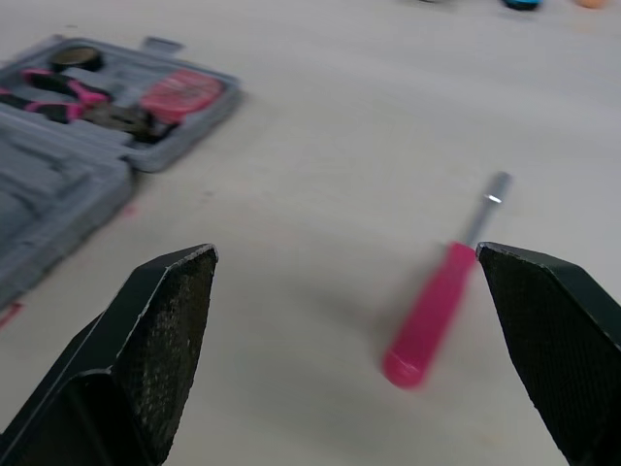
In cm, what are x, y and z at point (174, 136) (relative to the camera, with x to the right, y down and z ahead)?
(-9.5, -6.8, 26.6)

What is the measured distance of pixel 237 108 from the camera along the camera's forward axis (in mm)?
308

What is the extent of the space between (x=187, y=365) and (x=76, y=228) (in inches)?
6.81

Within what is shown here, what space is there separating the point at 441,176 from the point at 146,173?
0.201m

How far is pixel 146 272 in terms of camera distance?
72mm

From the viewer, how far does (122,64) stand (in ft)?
1.122

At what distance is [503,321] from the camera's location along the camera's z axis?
0.299 ft

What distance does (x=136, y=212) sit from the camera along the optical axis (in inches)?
9.31

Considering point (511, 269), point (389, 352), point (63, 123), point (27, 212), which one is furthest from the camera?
point (63, 123)

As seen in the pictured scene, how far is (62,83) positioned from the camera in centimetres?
30.8

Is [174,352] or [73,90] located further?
[73,90]

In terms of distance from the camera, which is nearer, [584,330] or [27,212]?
[584,330]

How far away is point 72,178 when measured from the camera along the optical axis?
243 millimetres

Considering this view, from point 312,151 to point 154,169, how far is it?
109 mm

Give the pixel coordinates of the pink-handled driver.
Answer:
(437, 305)

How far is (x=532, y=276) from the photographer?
0.077m

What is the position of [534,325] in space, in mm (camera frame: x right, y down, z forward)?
(45, 19, 77)
